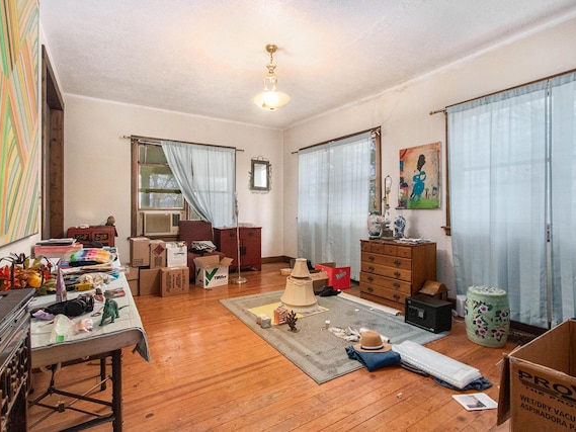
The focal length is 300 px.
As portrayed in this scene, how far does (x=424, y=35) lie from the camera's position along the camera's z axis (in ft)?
8.99

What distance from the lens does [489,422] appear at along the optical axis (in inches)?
62.0

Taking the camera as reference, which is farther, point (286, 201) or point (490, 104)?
point (286, 201)

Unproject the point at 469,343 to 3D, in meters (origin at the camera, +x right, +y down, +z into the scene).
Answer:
(1.52, 1.07, 2.50)

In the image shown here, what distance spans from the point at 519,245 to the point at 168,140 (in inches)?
192

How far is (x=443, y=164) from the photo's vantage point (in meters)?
3.33

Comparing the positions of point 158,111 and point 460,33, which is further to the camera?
point 158,111

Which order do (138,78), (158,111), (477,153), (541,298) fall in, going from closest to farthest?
(541,298), (477,153), (138,78), (158,111)

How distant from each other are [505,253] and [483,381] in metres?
1.35

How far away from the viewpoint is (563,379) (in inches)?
30.0

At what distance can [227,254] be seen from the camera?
16.6ft

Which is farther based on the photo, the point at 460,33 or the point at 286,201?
the point at 286,201

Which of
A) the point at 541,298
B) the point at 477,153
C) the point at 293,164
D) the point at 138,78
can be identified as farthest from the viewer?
the point at 293,164

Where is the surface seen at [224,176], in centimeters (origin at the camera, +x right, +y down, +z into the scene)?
(-113, -70, 539)

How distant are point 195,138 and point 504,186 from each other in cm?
448

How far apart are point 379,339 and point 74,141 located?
4.69m

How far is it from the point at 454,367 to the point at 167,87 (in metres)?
4.33

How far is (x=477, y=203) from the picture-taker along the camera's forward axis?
2975 mm

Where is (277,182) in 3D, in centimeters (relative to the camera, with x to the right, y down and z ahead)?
(-20, -68, 611)

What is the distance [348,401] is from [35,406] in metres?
1.78

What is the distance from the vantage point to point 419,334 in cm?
267

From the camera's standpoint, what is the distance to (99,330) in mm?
1137

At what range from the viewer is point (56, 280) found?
60.7 inches
